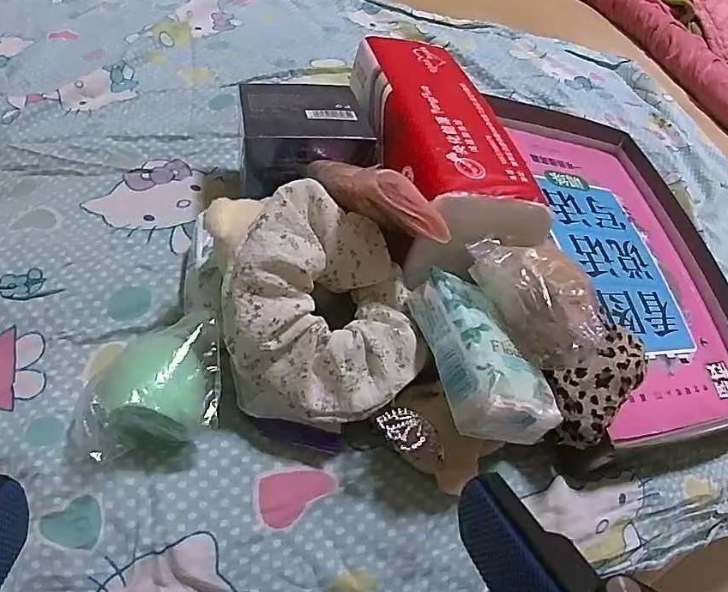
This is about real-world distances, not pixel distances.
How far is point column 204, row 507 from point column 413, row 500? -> 9.3cm
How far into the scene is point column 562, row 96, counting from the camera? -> 55.1cm
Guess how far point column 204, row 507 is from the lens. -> 19.8cm
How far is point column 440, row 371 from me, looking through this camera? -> 21.4cm
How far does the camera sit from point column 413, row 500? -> 22.5cm
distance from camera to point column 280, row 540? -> 20.2cm
